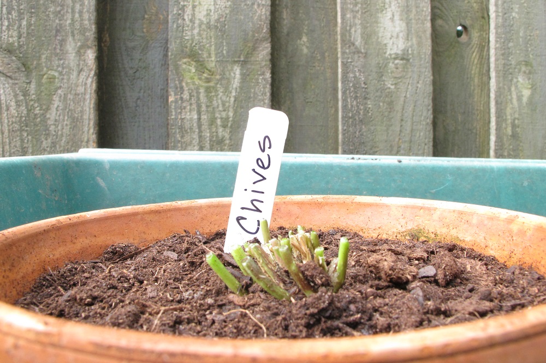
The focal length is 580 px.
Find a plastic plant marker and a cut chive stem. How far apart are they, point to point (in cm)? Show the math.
Plastic plant marker: at (256, 175), depth ~ 30.4 cm
Cut chive stem: at (341, 264), depth ~ 24.6 cm
Difference across the image ~ 5.4 cm
Depth difference = 30.4 - 24.6 = 5.8 cm
Straight-line distance = sqrt(difference across the image**2 + depth difference**2) = sqrt(5.4**2 + 5.8**2) = 7.9 cm
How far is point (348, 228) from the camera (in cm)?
36.8
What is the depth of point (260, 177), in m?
0.304
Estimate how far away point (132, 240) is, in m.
0.342
